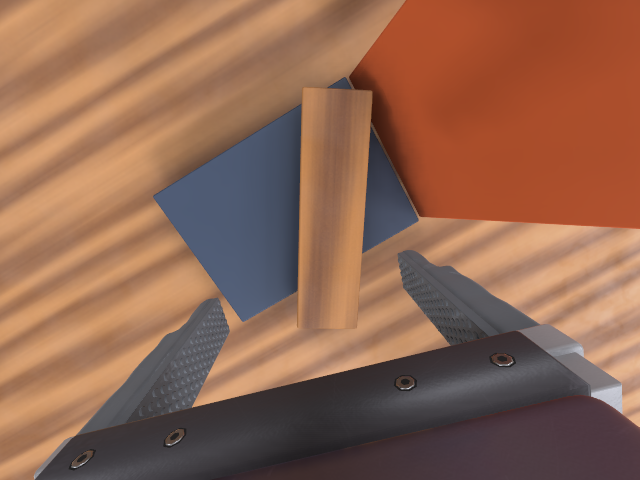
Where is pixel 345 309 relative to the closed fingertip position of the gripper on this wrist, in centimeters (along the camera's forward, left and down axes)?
(10.8, -3.0, 3.5)

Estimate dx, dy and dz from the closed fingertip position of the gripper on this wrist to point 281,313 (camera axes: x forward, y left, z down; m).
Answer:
(0.191, 0.043, 0.060)

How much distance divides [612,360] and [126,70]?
2.318 feet

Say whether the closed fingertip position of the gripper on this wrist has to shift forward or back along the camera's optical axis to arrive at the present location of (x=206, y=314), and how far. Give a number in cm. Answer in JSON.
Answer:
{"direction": "back", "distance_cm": 2.3}

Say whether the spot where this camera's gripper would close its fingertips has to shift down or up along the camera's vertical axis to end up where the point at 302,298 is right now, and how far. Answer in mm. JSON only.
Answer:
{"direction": "down", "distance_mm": 24}

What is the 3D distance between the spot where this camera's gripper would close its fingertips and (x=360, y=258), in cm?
10.8

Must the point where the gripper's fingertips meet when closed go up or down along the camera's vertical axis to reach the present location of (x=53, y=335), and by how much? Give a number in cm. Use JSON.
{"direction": "down", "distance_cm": 8.4}

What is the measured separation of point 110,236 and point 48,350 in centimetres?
17.1

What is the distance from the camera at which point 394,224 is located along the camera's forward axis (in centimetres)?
31.1

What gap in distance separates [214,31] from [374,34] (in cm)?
16.6

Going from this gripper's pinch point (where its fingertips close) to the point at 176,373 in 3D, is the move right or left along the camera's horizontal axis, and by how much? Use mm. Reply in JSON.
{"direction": "left", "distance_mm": 53}

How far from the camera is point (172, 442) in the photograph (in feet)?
0.204

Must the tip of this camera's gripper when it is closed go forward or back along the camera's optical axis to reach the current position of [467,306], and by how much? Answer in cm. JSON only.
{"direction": "back", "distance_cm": 7.8}

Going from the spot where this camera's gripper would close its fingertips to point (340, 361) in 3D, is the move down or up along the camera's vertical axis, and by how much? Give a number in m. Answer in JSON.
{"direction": "down", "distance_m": 0.128}

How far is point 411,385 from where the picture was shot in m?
0.061

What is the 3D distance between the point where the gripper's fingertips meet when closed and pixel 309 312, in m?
0.113

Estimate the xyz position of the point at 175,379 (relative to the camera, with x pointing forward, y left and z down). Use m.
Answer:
(0.119, 0.058, 0.056)

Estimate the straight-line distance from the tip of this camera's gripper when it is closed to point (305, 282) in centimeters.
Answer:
10.0

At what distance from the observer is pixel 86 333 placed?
1.199ft

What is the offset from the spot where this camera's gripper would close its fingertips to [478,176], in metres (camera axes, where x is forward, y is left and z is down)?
(0.028, -0.117, -0.077)
